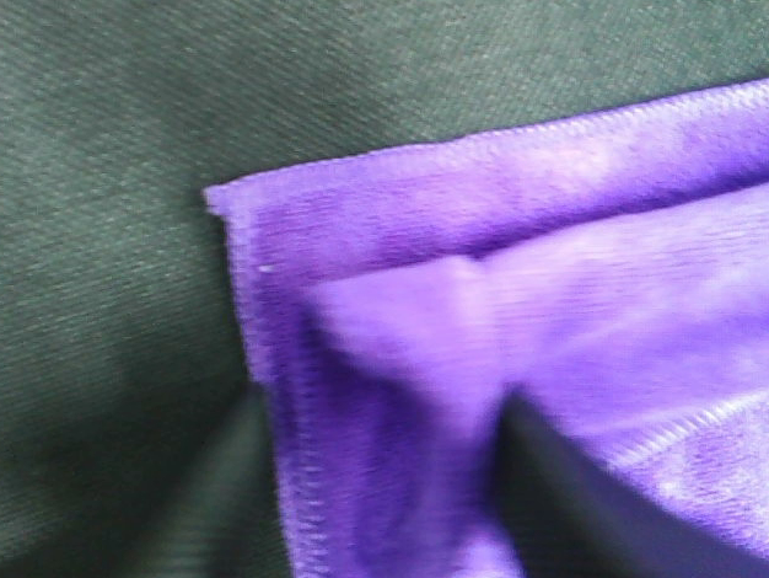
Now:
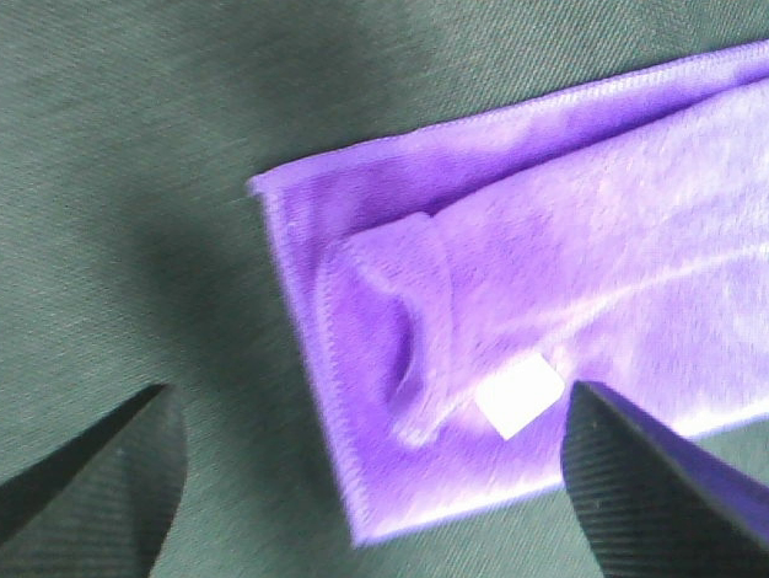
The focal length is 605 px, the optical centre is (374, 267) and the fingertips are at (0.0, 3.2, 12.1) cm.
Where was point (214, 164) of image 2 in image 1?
[145, 167]
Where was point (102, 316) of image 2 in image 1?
out of view
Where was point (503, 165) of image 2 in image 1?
[591, 199]
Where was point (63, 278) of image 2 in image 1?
out of view
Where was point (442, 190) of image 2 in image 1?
[500, 230]
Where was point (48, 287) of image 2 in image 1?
out of view
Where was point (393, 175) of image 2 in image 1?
[427, 203]
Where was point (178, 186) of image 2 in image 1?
[84, 198]
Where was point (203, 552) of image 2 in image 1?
out of view
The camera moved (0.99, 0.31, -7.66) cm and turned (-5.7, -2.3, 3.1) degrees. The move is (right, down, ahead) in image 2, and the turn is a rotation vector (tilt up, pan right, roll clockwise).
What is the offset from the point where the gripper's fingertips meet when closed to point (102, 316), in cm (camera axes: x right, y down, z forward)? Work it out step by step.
Match in image 1: out of view, so can't triangulate
Depth ≈ 20.5 cm
Right of the camera = (x - centre x) × depth / focal length = (102 - 374) × 20.5 / 605 = -9.2 cm
Down from the camera = (y - centre y) × depth / focal length = (316 - 267) × 20.5 / 605 = 1.7 cm
Offset = (right, down, depth) - fingertips = (-9.2, 1.7, 20.5) - (0.0, 3.2, 12.1) = (-9.2, -1.5, 8.4) cm
Between the fingers? no
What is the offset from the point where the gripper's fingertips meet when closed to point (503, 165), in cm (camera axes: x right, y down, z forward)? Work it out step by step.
Match in image 1: (591, 199)
Lens distortion: small
Corrected for the turn = (591, 199) rotated by (5.7, 2.3, -3.1) degrees = (617, 123)
Parallax in x = 617 - 503 = 114 px
Pixels from centre = 617 - 374 = 243 px
Depth = (focal length × move right - pixels from centre × move ahead) / parallax = (605 × 0.99 - 243 × (-7.66)) / 114 = (598.95 - (-1861.38)) / 114 = 2460.33 / 114 = 21.6 cm
Right of the camera = (x - centre x) × depth / focal length = (503 - 374) × 21.6 / 605 = 4.6 cm
Down from the camera = (y - centre y) × depth / focal length = (165 - 267) × 21.6 / 605 = -3.6 cm
Offset = (right, down, depth) - fingertips = (4.6, -3.6, 21.6) - (0.0, 3.2, 12.1) = (4.6, -6.8, 9.5) cm
Between the fingers? no
